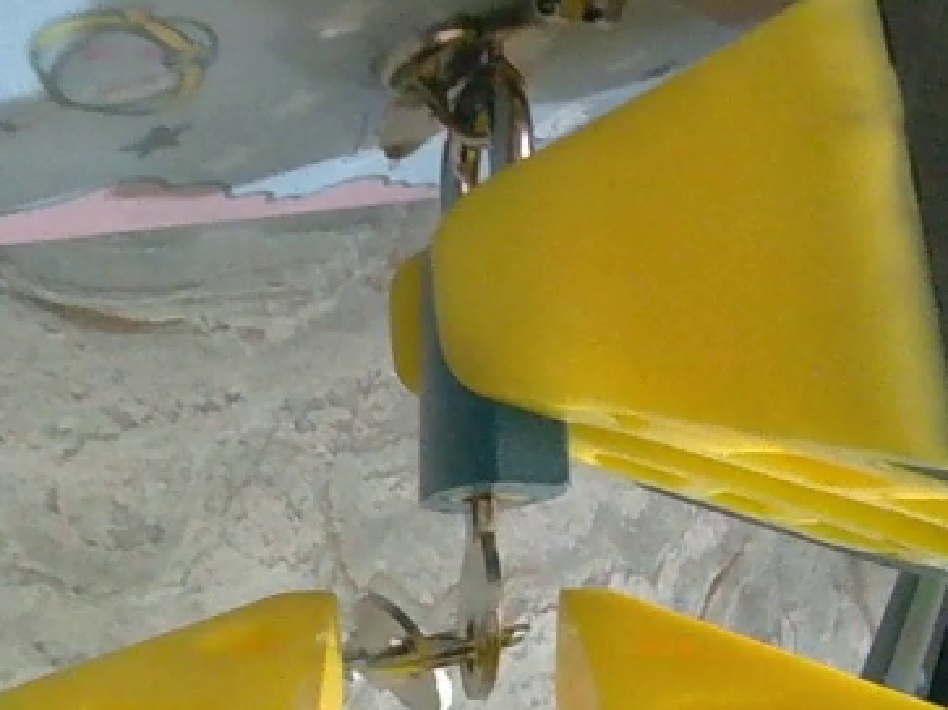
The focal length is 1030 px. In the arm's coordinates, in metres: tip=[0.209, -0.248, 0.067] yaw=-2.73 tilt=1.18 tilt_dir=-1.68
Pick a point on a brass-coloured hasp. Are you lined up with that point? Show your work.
Brass-coloured hasp: at (434, 63)
Going straight down, the gripper lands at: (436, 640)
Gap right in the image ≈ -0.016 m
Gap up in the image ≈ 0.048 m
Image right, in the arm's axes = (cos(yaw), sin(yaw)) = (cos(-2.73), sin(-2.73)) = (-0.916, -0.400)
Image up, in the arm's axes = (-sin(yaw), cos(yaw)) = (0.400, -0.916)
Move = gap right × image right + gap up × image up = -0.016 × (-0.916, -0.400) + 0.048 × (0.400, -0.916) = (0.034, -0.038) m
New position = tip + move = (0.209, -0.248) + (0.034, -0.038) = (0.243, -0.286) m
Length of the move = √(0.034² + (-0.038)²) = 0.051 m
Lined up (within 0.02 m)? 0.051 ≥ 0.02, so no
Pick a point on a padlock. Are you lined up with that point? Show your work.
Padlock: at (489, 434)
Going straight down, the gripper lands at: (436, 640)
Gap right in the image ≈ -0.011 m (measured in the arm's xy plane; from this camera angle, the point appears right of the landing spot)
Gap up in the image ≈ 0.013 m
Image right, in the arm's axes = (cos(yaw), sin(yaw)) = (cos(-2.73), sin(-2.73)) = (-0.916, -0.400)
Image up, in the arm's axes = (-sin(yaw), cos(yaw)) = (0.400, -0.916)
Move = gap right × image right + gap up × image up = -0.011 × (-0.916, -0.400) + 0.013 × (0.400, -0.916) = (0.015, -0.008) m
New position = tip + move = (0.209, -0.248) + (0.015, -0.008) = (0.224, -0.256) m
Length of the move = √(0.015² + (-0.008)²) = 0.017 m
Lined up (within 0.02 m)? 0.017 < 0.02, so yes
